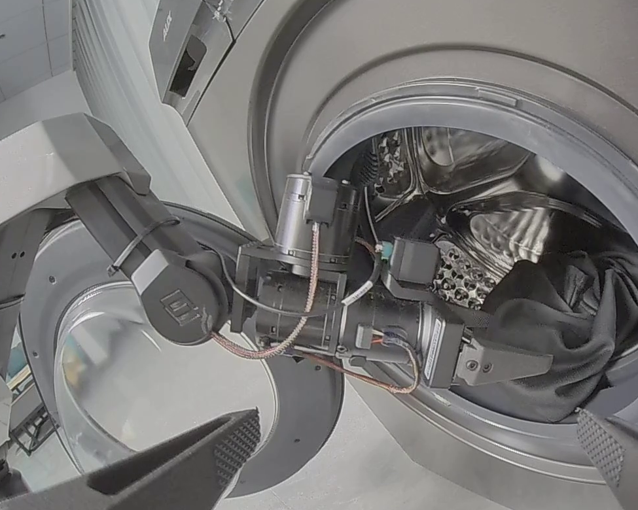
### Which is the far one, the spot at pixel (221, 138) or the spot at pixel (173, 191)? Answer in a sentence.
That's the spot at pixel (173, 191).

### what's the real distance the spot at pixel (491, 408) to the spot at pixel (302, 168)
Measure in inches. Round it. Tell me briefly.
About 12 inches, straight-line.

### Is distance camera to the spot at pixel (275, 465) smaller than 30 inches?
Yes.

